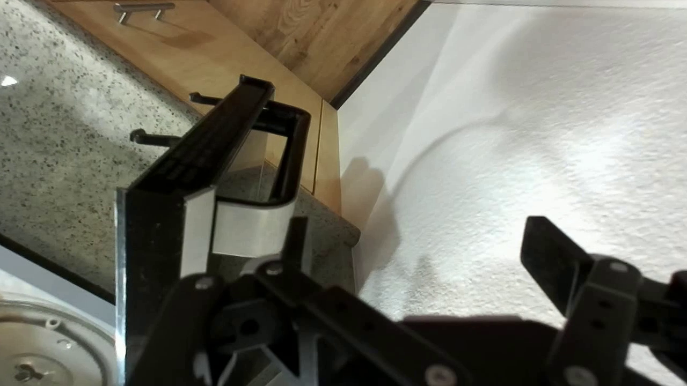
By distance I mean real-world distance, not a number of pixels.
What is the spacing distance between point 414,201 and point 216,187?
1.047ft

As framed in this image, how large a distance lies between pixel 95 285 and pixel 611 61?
0.635m

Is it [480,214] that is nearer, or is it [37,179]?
[480,214]

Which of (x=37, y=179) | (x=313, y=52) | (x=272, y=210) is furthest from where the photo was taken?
(x=313, y=52)

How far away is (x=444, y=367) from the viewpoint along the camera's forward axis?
0.234 feet

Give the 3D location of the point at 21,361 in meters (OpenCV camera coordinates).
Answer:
(-0.410, 0.211, 0.497)

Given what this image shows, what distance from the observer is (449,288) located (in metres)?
0.339

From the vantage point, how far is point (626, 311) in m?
0.091

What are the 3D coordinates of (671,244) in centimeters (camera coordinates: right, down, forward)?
(17.6, 2.7, 21.3)

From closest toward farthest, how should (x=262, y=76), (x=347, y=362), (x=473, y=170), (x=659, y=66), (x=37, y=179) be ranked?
(x=347, y=362)
(x=659, y=66)
(x=473, y=170)
(x=37, y=179)
(x=262, y=76)

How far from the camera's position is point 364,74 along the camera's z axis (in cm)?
125.1

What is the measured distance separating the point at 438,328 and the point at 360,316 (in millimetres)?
20

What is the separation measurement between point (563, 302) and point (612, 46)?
0.319 metres

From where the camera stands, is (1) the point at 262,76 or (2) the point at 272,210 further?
(1) the point at 262,76

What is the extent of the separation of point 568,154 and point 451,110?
0.840 feet

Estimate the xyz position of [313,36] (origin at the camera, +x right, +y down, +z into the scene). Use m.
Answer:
(-0.101, -0.489, 1.223)

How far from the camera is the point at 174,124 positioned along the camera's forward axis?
44.7 centimetres

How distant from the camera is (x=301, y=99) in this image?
1022mm

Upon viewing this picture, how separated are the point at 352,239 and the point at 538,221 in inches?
15.70

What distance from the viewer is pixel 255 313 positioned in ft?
0.370

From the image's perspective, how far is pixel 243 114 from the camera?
29.3cm

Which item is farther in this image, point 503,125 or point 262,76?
point 262,76

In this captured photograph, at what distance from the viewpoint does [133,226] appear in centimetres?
17.3
